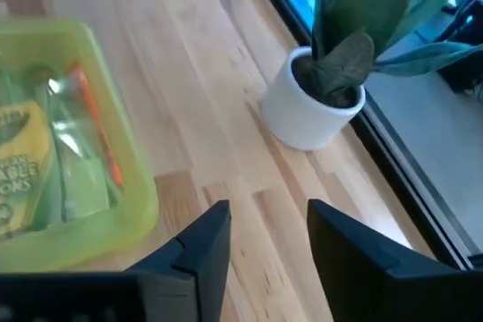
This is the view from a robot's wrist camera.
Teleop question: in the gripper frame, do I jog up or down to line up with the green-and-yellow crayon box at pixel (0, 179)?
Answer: Down.
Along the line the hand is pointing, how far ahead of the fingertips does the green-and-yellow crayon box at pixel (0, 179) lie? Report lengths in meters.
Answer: 0.082 m.
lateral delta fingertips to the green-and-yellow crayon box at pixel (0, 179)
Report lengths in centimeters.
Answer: Left 17.4 cm.
